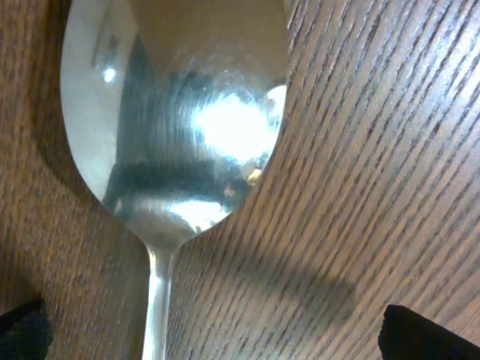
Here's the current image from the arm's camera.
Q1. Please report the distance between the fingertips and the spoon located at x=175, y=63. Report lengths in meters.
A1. 0.066

